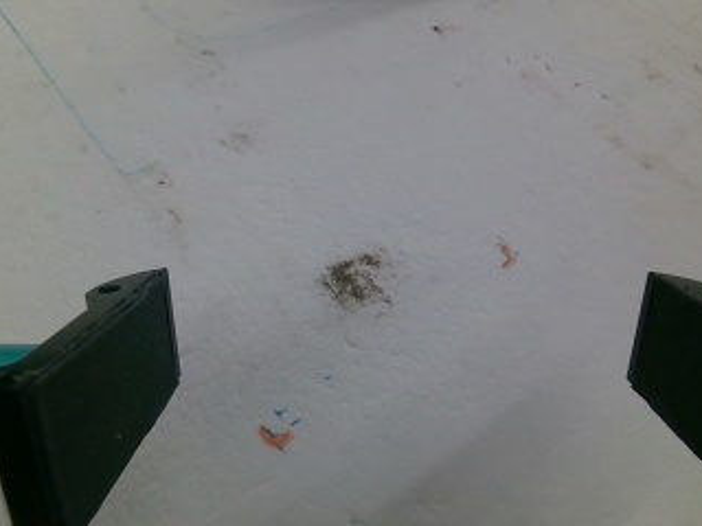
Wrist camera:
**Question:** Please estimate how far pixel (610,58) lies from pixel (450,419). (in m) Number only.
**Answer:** 0.22

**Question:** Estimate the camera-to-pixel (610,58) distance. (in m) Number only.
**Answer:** 0.25

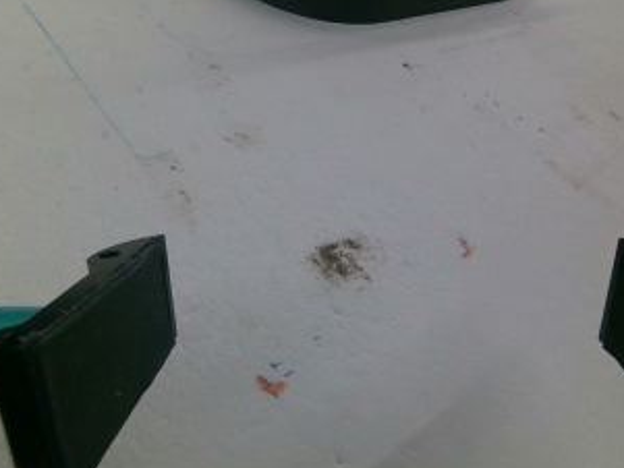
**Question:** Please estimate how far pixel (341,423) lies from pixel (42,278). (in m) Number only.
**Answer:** 0.10

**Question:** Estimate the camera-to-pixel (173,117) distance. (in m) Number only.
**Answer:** 0.20

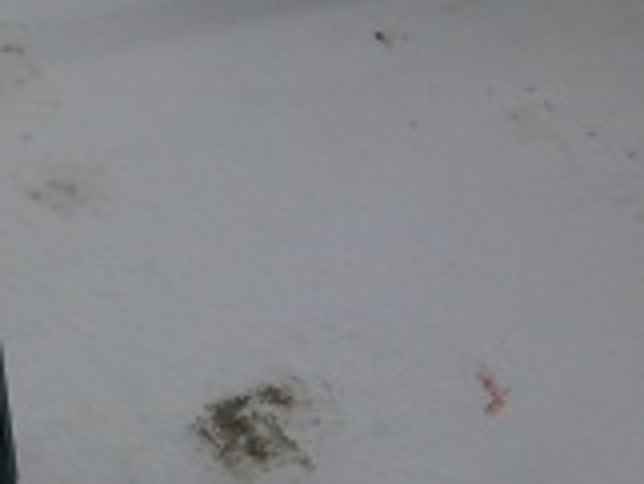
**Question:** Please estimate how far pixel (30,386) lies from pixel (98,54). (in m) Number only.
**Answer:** 0.11

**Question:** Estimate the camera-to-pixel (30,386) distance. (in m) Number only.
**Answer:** 0.16

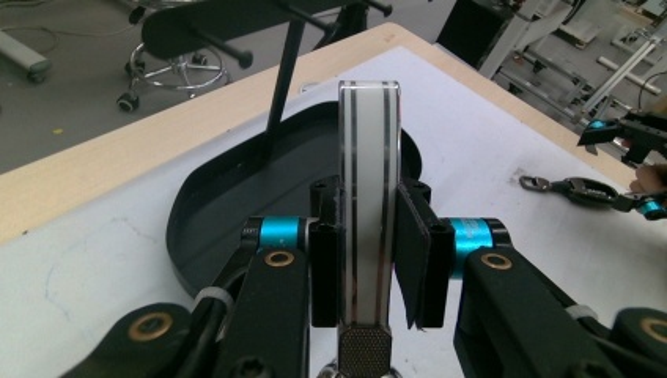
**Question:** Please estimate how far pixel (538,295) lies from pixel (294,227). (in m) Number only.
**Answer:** 0.05

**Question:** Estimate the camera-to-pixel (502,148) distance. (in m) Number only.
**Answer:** 0.51

